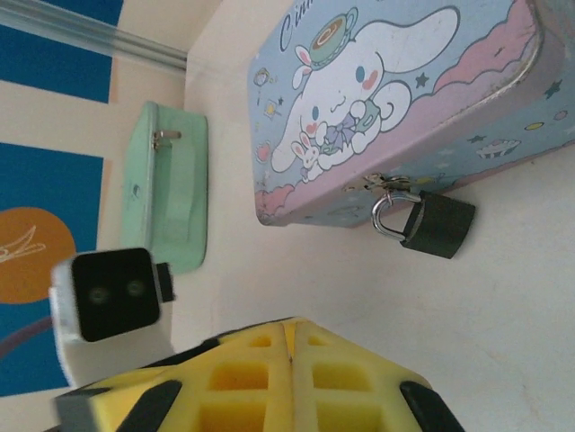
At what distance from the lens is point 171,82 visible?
0.777 metres

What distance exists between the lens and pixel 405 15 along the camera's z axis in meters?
0.141

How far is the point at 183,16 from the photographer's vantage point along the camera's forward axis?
64.8 cm

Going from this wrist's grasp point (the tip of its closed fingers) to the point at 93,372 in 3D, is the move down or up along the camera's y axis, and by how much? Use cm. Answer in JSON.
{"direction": "down", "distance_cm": 3.9}

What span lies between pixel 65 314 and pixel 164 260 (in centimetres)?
35.0

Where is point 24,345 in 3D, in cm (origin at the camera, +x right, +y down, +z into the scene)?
(-43.5, 21.5, 58.2)

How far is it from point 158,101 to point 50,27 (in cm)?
21.9

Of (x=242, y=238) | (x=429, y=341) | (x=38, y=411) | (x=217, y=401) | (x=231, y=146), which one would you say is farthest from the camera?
(x=38, y=411)

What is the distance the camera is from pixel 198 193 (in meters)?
0.525

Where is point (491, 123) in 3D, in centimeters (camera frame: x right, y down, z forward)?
(7.6, -3.4, 12.9)

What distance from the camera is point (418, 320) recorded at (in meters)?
0.211

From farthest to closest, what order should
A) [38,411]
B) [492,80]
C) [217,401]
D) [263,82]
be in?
[38,411]
[263,82]
[492,80]
[217,401]

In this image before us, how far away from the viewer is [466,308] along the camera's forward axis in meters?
0.187

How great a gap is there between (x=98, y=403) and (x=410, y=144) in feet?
0.440

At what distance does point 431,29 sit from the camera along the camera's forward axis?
0.131m

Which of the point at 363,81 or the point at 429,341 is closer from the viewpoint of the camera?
the point at 363,81

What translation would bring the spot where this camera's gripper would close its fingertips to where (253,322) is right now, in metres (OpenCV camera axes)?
(-0.036, 0.082, 0.290)

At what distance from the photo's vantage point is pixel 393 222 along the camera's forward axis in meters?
0.234

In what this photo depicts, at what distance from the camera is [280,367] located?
0.226ft

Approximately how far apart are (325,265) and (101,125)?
601 millimetres

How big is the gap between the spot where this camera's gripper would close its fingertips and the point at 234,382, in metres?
0.023

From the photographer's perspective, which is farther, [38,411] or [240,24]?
[38,411]

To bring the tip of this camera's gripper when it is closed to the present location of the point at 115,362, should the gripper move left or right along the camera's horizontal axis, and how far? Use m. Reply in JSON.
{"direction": "left", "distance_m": 0.083}

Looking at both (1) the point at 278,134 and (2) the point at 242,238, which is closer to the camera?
(1) the point at 278,134

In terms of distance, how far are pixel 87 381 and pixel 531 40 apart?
0.215 metres

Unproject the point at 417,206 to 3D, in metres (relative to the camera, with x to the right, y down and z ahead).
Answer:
(0.070, -0.005, 0.186)

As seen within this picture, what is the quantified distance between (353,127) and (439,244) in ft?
0.257
